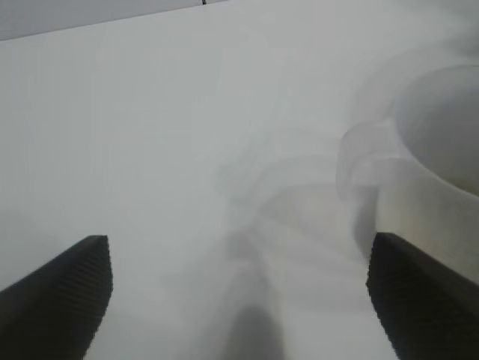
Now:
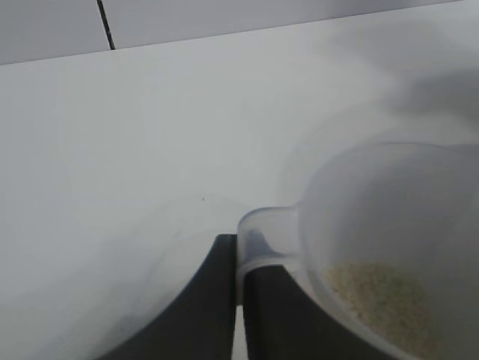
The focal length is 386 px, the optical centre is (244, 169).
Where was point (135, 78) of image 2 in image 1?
[225, 27]
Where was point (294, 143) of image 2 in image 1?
[365, 78]
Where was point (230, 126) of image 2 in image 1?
[308, 65]
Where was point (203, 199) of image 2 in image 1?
[287, 121]
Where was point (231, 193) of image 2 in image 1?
[310, 117]
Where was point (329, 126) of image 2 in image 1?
[399, 63]
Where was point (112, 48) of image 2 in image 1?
[203, 3]
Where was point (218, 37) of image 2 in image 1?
out of view
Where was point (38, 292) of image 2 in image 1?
[168, 181]
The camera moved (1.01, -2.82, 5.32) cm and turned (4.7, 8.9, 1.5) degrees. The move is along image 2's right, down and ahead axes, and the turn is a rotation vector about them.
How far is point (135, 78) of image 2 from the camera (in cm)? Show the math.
In image 1: (225, 27)
Lens distortion: small
With the camera's turn undone = (225, 27) rotated by (-4.7, -8.9, -1.5) degrees = (162, 61)
Disparity in x = 162 - 135 = 27 px
Pixels from centre = 162 - 244 = -82 px
Depth = (focal length * move right - pixels from centre * move ahead) / disparity = (386 * 1.01 - (-82) * 5.32) / 27 = (389.86 - (-436.24)) / 27 = 826.1 / 27 = 30.6 cm
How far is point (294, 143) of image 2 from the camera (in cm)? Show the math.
In image 1: (365, 78)
Lens distortion: small
With the camera's turn undone = (365, 78) rotated by (-4.7, -8.9, -1.5) degrees = (298, 111)
Disparity in y = 111 - 143 = -32 px
Pixels from centre = 111 - 169 = -58 px
Depth = (focal length * move down - pixels from centre * move ahead) / disparity = (386 * (-2.82) - (-58) * 5.32) / (-32) = (-1088.52 - (-308.56)) / (-32) = -779.96 / (-32) = 24.4 cm
